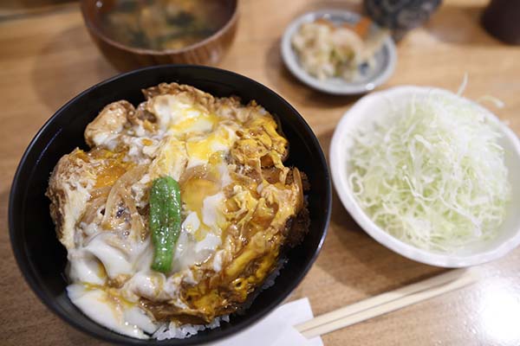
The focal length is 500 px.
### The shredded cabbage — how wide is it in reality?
The shredded cabbage: about 97 mm.

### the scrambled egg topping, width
Something like 127 mm.

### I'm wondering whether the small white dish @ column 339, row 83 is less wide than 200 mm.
Yes.

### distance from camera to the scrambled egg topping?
It's 242 mm away.

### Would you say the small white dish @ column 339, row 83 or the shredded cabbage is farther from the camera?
The small white dish.

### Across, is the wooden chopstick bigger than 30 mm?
No.

